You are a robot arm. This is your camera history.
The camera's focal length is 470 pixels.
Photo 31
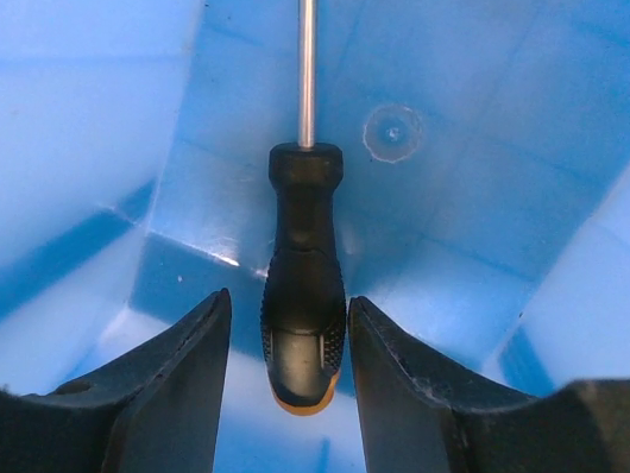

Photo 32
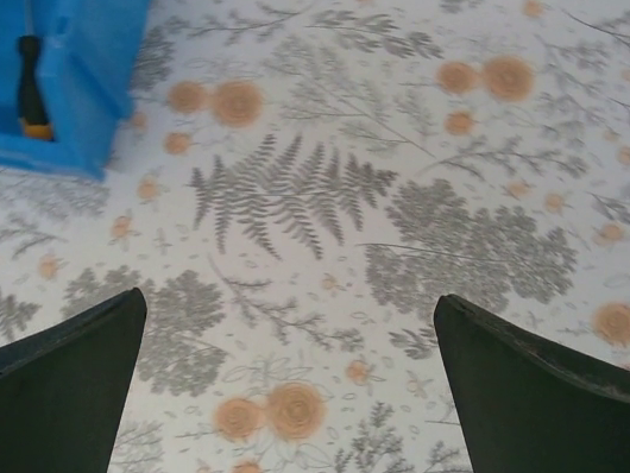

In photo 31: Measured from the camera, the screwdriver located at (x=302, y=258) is 5.1 inches away.
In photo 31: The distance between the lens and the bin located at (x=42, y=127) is 3.3 inches.
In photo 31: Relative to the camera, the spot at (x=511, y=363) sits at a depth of 6.0 inches.
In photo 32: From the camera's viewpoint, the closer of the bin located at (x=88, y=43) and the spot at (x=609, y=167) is the bin located at (x=88, y=43).
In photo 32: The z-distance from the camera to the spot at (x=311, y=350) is 13.2 inches.
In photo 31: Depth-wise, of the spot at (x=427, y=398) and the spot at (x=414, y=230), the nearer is the spot at (x=427, y=398).
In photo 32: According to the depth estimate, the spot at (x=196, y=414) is 12.8 inches from the camera.
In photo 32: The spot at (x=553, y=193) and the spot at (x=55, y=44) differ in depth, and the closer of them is the spot at (x=55, y=44).
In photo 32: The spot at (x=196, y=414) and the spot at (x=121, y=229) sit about 5.8 inches from each other.
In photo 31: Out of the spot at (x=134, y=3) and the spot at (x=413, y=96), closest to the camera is the spot at (x=134, y=3).
